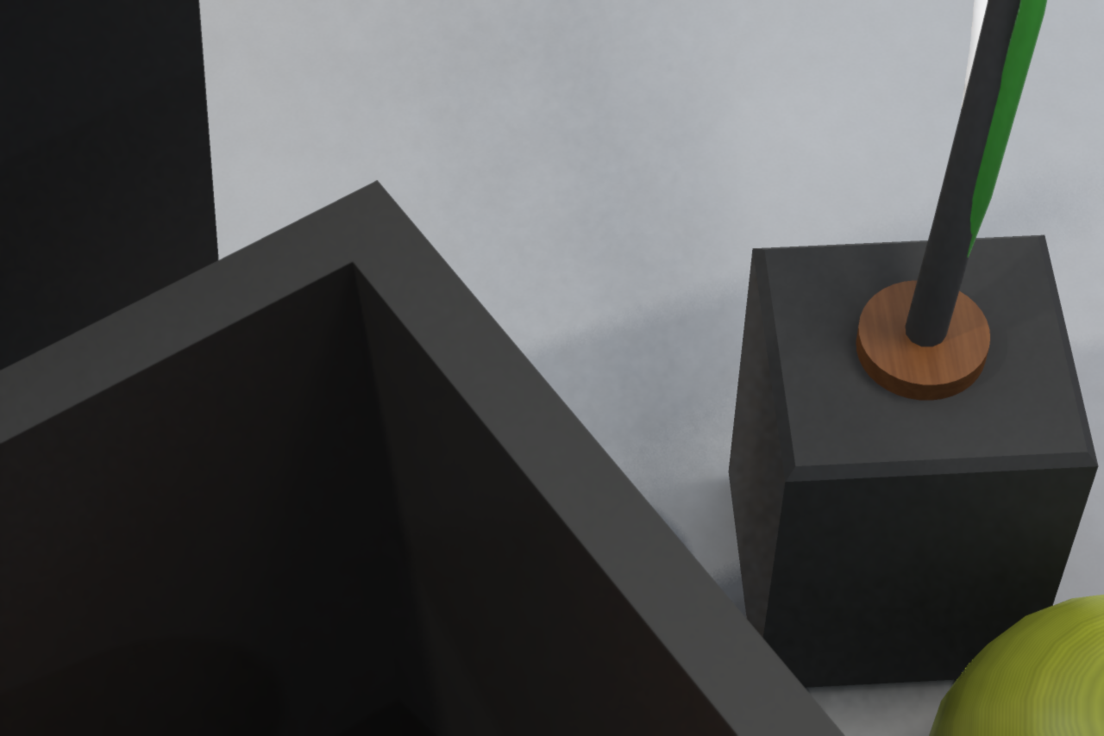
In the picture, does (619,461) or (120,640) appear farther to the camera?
(619,461)

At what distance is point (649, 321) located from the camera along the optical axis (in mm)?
572

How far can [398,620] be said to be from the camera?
44.6 cm

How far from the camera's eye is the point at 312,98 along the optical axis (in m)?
0.614

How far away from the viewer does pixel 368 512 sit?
42.0 cm

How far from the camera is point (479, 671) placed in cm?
41.4

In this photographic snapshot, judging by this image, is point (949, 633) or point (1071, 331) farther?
point (1071, 331)

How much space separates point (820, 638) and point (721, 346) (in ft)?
0.312

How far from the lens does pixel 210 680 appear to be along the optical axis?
42.8cm

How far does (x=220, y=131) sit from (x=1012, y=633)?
0.822ft

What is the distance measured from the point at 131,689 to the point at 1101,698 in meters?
0.169

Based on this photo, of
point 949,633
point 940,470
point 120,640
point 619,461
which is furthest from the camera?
point 619,461

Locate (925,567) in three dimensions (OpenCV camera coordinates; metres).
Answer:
(0.073, 0.039, 0.476)

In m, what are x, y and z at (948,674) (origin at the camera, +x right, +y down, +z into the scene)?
(0.083, 0.064, 0.512)

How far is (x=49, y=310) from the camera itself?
446mm

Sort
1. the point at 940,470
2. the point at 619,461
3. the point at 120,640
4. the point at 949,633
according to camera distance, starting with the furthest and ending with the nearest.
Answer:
1. the point at 619,461
2. the point at 949,633
3. the point at 940,470
4. the point at 120,640

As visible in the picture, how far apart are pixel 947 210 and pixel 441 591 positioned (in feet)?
0.368

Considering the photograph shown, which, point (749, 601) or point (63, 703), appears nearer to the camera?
point (63, 703)

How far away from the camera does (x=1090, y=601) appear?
0.455 m

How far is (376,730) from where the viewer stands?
18.90 inches

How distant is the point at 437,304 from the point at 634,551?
51mm

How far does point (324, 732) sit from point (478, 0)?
236 mm

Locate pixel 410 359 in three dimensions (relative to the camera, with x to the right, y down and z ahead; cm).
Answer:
(-2.1, -0.1, 36.4)
